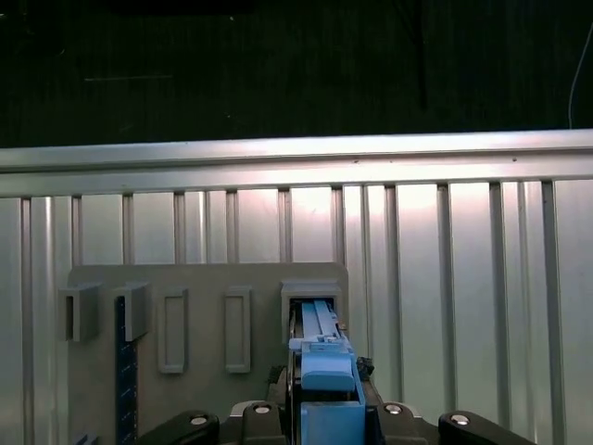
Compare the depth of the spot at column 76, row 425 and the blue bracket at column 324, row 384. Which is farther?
The spot at column 76, row 425.
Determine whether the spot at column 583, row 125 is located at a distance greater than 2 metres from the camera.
No.
